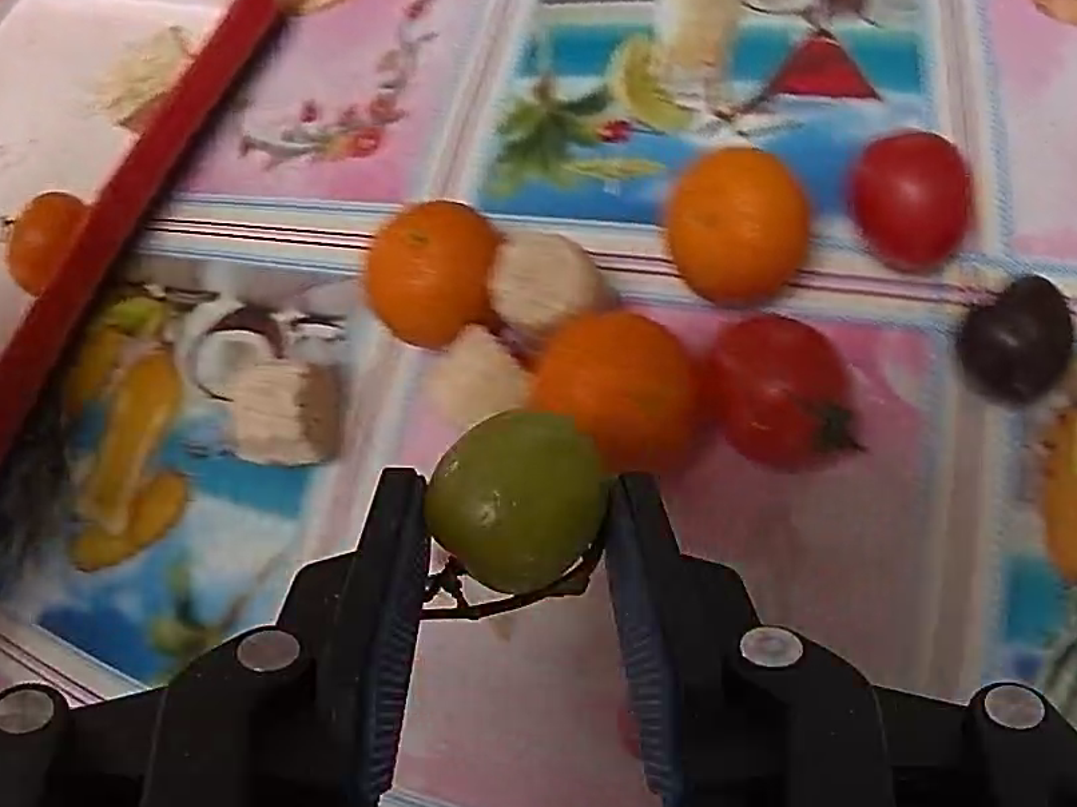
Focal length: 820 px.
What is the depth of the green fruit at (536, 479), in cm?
12.1
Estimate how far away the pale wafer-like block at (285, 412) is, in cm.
20.5
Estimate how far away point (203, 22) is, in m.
0.303
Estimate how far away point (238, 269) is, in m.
0.242
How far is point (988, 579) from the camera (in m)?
0.146
